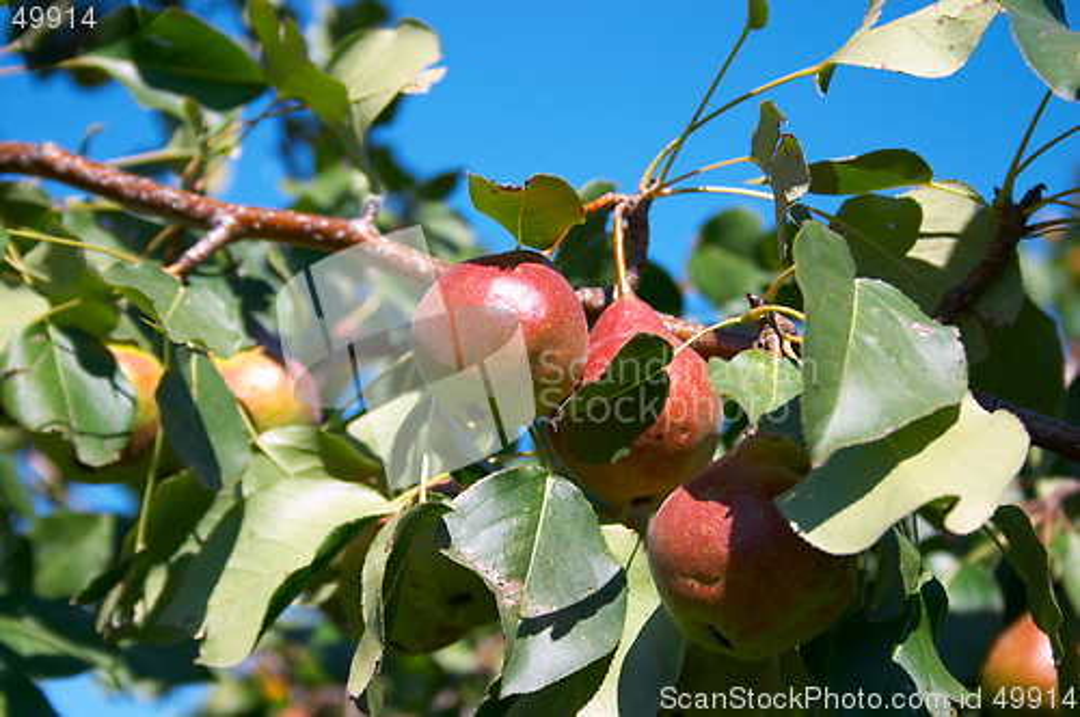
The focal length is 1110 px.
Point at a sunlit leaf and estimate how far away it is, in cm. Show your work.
Location: (910, 478)
Edges: (789, 519), (1027, 437)
Span in the image = sqrt((1027 - 789)^2 + (519 - 437)^2) = 252 px
Physical span: about 7.4 cm
Distance from the camera = focal length * physical span / span in the image = 1110 * 7.4 / 252 = 32.6 cm
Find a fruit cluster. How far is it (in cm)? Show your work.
Location: (659, 467)
Edges: (448, 273), (824, 627)
Span in the image = sqrt((824 - 448)^2 + (627 - 273)^2) = 516 px
Physical span: about 17.4 cm
Distance from the camera = focal length * physical span / span in the image = 1110 * 17.4 / 516 = 37.4 cm
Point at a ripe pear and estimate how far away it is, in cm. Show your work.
Location: (746, 556)
Edges: (718, 461), (774, 653)
Span in the image = sqrt((774 - 718)^2 + (653 - 461)^2) = 200 px
Physical span: about 6.2 cm
Distance from the camera = focal length * physical span / span in the image = 1110 * 6.2 / 200 = 34.4 cm
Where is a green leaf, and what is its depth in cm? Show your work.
Location: (867, 350)
Edges: (811, 223), (899, 426)
Span in the image = sqrt((899 - 811)^2 + (426 - 223)^2) = 221 px
Physical span: about 6.5 cm
Distance from the camera = focal length * physical span / span in the image = 1110 * 6.5 / 221 = 32.6 cm
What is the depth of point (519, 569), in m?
0.361
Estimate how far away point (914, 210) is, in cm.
48.2
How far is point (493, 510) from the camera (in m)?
0.374
